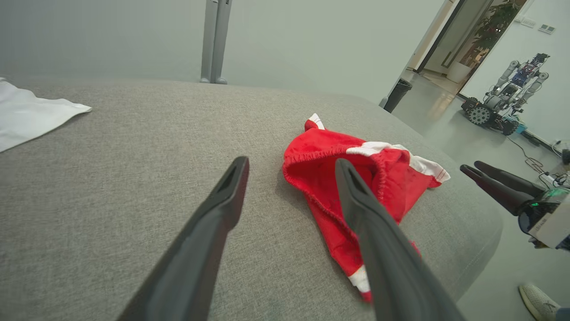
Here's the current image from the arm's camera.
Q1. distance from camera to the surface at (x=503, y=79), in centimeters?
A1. Maybe 225.7 centimeters.

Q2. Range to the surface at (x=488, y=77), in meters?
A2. About 2.843 meters.

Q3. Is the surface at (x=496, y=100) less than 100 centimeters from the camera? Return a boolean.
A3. false

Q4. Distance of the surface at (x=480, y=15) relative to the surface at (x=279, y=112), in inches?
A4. It comes to 189.7 inches.

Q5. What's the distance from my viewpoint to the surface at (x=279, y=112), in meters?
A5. Depth: 0.386 meters.

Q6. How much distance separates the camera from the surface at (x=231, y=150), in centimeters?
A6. Somewhere near 26.7 centimeters.

